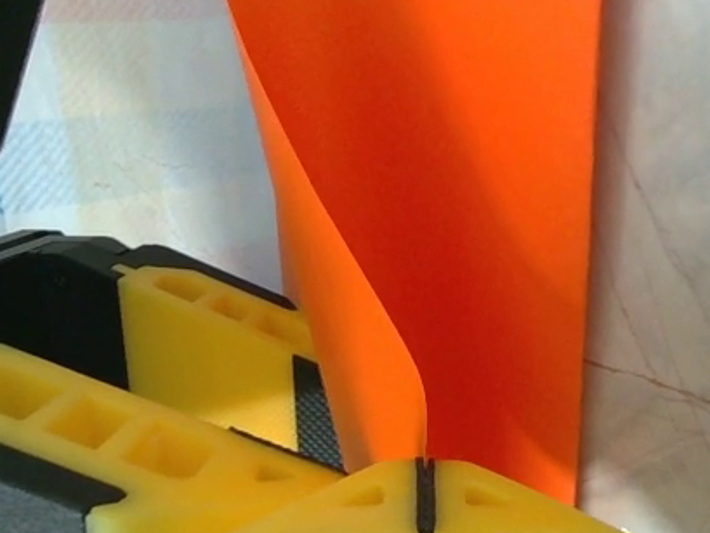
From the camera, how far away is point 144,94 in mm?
227

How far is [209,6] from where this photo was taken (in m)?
0.170

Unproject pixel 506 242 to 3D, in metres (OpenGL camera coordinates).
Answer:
(0.022, 0.004, -0.097)

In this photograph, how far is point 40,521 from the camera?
0.286 feet

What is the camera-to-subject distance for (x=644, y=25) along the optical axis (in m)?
0.073

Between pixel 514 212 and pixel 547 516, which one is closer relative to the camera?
pixel 547 516

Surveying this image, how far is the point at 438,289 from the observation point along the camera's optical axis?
111 millimetres

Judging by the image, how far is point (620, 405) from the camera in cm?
9.0

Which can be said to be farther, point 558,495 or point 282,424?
point 282,424

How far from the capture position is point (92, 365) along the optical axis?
0.496 feet

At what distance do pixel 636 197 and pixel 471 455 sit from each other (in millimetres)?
54

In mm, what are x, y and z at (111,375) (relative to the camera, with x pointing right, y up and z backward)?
(-51, -23, -151)

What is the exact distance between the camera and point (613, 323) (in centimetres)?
8.7

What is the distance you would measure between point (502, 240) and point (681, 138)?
0.101 feet

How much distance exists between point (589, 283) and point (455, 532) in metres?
0.038

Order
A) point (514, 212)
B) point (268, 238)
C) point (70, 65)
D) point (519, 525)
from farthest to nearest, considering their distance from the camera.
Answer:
point (70, 65) > point (268, 238) > point (514, 212) > point (519, 525)

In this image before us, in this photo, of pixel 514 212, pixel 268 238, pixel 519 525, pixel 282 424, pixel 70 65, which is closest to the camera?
pixel 519 525

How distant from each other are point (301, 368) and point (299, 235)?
27 millimetres

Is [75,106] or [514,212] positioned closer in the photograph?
[514,212]

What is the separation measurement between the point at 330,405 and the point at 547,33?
7.8cm

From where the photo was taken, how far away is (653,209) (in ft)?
0.257

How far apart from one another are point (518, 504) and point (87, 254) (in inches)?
4.32

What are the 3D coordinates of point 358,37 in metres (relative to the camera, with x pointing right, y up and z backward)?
(0.001, 0.039, -0.115)
